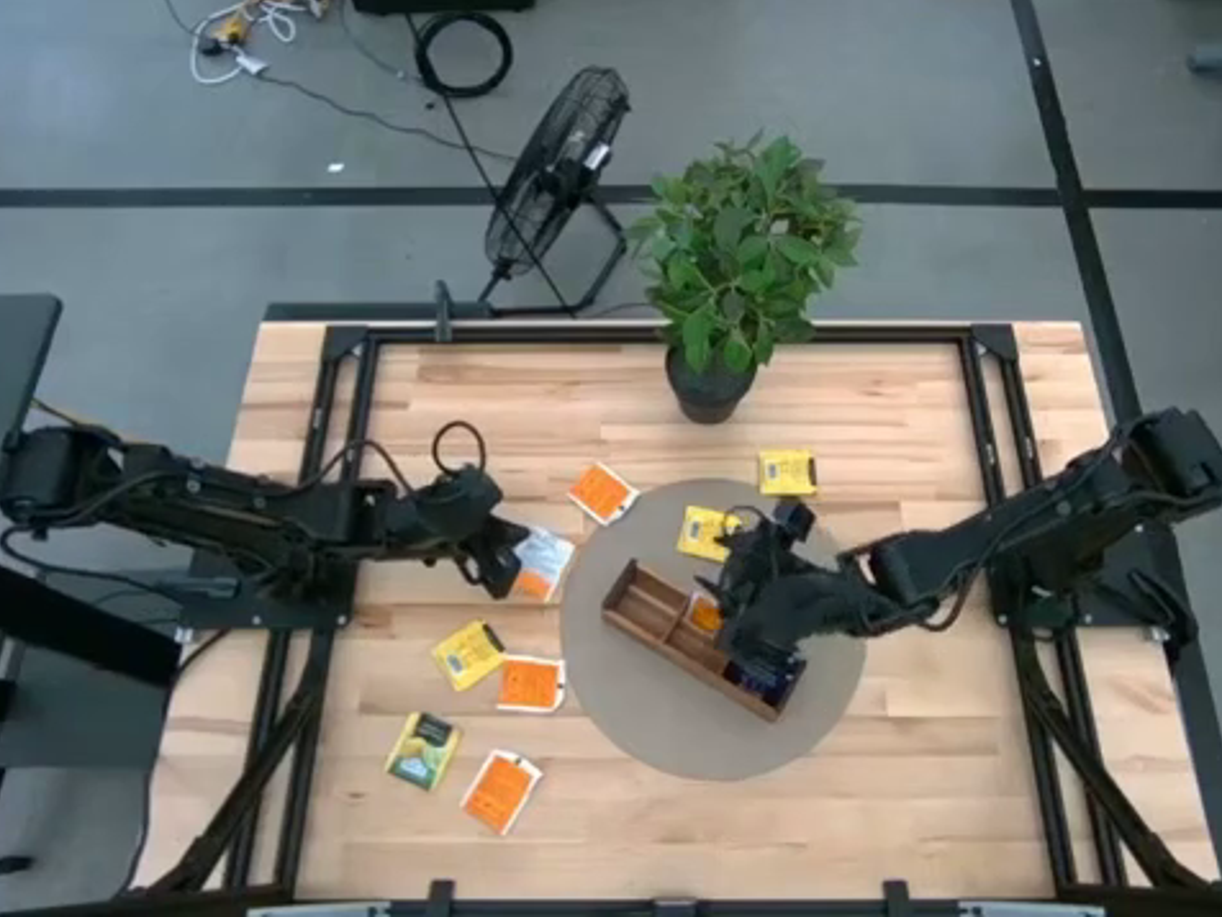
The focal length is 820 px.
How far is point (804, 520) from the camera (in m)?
0.876
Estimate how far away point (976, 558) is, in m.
0.711
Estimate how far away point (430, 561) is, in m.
0.924
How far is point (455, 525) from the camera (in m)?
0.842
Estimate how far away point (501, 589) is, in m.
0.918
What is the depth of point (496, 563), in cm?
91.4
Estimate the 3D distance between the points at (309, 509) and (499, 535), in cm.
22.2
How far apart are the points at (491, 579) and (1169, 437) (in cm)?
67.6
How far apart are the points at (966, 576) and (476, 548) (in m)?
0.535
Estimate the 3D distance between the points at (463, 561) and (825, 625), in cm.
44.5
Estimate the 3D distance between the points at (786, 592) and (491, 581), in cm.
35.6
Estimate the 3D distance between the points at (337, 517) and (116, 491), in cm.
19.3
